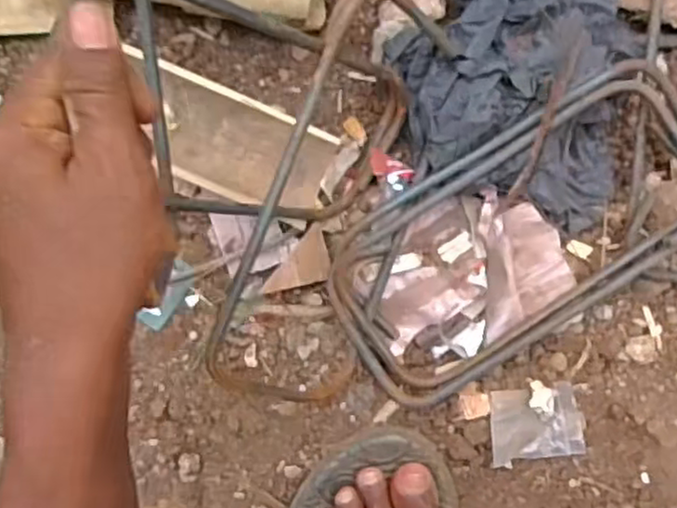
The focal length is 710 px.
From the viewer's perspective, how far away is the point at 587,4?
446 millimetres

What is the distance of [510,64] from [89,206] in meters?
0.298

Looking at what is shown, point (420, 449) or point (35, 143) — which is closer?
point (35, 143)

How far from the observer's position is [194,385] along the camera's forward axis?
507 millimetres

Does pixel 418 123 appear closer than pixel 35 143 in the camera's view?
No

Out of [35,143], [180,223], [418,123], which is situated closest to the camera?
[35,143]

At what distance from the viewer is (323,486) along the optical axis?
47.1 centimetres

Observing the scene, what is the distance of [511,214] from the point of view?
0.472 meters

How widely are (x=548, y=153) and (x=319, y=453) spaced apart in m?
0.255

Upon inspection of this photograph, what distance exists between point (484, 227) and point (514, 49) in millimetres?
116

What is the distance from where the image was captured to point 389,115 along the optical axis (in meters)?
0.482

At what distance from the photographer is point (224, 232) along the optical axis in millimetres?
505

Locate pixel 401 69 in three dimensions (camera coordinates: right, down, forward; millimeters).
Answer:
(43, -125, 480)

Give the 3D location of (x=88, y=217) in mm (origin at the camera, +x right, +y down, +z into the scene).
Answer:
(-84, -12, 244)

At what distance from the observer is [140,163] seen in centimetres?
25.4

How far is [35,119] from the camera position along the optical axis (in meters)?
0.255

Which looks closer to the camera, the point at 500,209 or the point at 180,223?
the point at 500,209

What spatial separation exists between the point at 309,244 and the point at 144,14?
18.7 centimetres

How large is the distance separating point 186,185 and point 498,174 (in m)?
0.213

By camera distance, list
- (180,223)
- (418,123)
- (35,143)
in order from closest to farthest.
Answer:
1. (35,143)
2. (418,123)
3. (180,223)

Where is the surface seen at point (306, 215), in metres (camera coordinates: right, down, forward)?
(-0.021, -0.025, 0.475)

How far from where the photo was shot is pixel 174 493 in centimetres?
50.9

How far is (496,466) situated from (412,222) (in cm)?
17.5
